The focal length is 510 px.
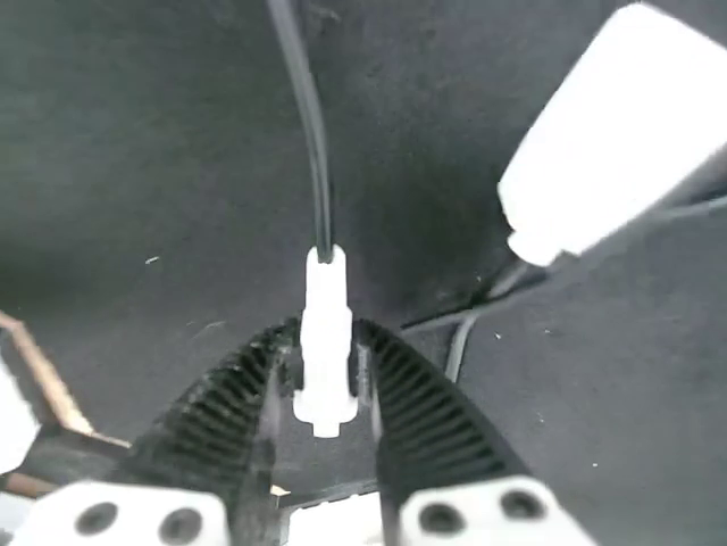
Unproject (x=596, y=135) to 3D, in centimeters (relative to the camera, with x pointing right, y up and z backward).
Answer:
(5.2, 2.8, -11.3)

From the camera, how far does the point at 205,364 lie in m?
0.178

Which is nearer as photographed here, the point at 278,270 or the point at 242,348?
the point at 242,348

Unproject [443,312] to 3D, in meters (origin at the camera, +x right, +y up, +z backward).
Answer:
(0.027, -0.015, -0.161)

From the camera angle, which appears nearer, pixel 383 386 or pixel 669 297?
pixel 383 386

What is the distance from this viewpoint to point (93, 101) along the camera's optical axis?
0.118 metres

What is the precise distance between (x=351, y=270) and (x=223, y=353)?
0.188 feet

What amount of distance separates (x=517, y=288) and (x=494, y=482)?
0.083 m

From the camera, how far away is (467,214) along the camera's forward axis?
13.8cm

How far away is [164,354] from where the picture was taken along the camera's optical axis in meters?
0.175

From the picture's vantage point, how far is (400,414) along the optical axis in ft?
0.319

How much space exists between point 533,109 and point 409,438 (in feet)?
0.256

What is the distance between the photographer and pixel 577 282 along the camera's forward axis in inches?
6.03

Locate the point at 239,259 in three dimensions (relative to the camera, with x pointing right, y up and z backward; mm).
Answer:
(-34, 2, -148)

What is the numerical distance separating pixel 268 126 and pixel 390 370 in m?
0.063

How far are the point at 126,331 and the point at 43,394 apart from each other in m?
0.053

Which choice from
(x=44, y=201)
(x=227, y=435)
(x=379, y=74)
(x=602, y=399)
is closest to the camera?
(x=227, y=435)

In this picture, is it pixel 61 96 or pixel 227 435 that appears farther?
pixel 61 96

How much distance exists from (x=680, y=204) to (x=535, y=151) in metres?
0.045

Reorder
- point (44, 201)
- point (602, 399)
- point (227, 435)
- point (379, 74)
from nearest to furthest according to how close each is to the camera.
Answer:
point (227, 435)
point (379, 74)
point (44, 201)
point (602, 399)

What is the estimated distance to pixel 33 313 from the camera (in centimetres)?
16.3

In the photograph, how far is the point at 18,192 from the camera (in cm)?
13.5

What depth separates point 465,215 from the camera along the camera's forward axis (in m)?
0.138
